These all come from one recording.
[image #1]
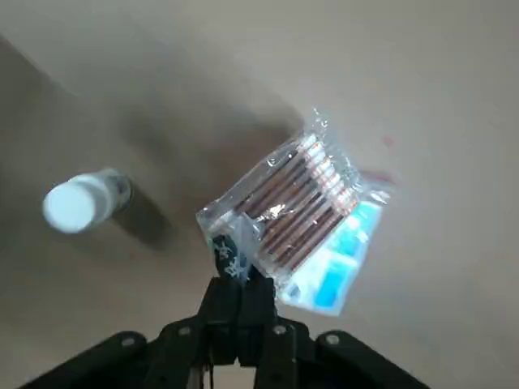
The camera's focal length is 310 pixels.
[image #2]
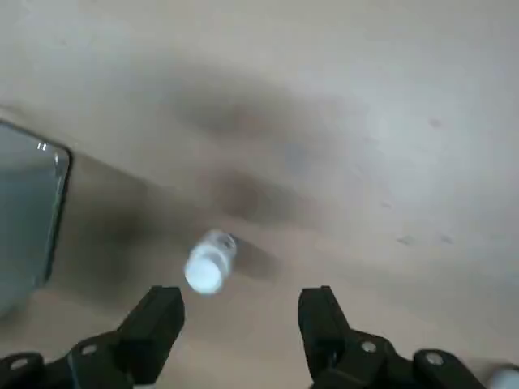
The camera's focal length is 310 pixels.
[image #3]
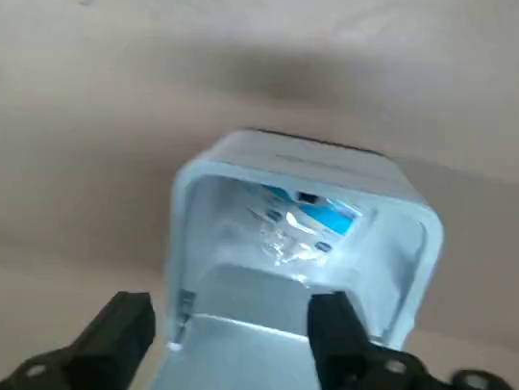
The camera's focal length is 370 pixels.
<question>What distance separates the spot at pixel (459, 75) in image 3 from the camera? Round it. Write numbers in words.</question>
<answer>twenty-six centimetres</answer>
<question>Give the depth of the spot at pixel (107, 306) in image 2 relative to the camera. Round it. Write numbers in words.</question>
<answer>thirty-four centimetres</answer>
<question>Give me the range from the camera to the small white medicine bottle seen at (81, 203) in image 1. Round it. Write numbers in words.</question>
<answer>sixteen centimetres</answer>
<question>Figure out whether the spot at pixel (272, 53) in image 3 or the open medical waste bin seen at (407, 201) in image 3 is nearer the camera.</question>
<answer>the open medical waste bin seen at (407, 201) in image 3</answer>
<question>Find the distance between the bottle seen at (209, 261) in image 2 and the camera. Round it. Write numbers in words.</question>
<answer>twenty-five centimetres</answer>
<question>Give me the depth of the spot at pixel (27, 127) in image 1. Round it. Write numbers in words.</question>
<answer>twenty centimetres</answer>
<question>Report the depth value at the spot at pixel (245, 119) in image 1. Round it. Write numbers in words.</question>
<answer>twenty centimetres</answer>
